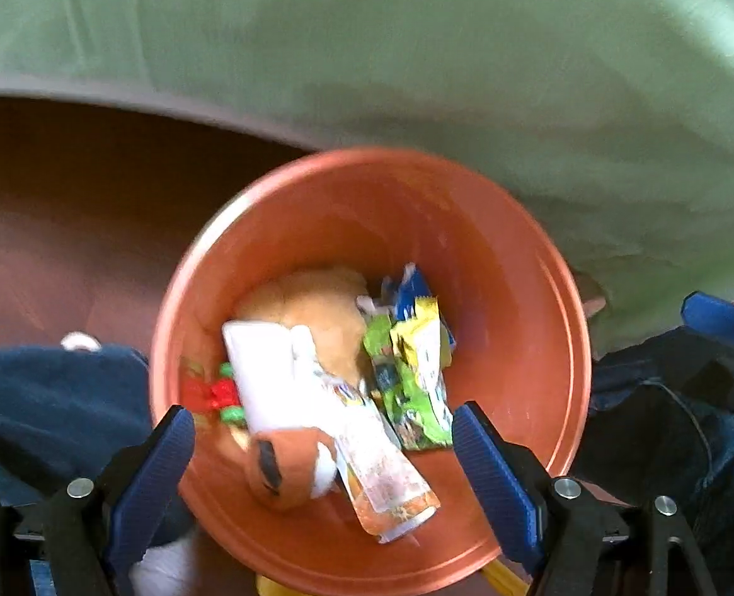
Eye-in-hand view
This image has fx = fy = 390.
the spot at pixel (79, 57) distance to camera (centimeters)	16
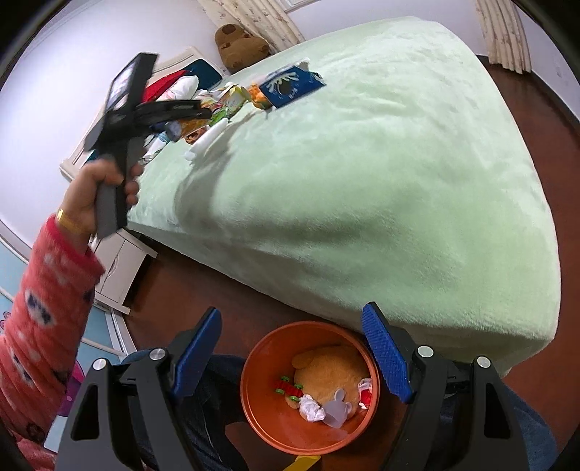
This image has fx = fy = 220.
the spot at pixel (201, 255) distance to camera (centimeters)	46
